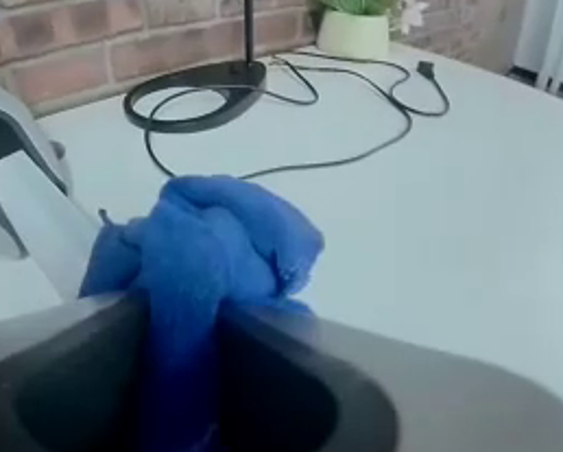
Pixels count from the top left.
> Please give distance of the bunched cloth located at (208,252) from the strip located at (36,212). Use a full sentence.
The bunched cloth located at (208,252) and the strip located at (36,212) sit about 16.7 cm from each other.
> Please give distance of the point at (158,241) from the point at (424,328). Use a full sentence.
The point at (158,241) and the point at (424,328) sit about 16.7 cm from each other.
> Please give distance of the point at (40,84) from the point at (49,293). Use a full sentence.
The point at (40,84) and the point at (49,293) sit about 27.1 cm from each other.
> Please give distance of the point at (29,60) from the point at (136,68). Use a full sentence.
The point at (29,60) and the point at (136,68) sit about 14.2 cm from each other.
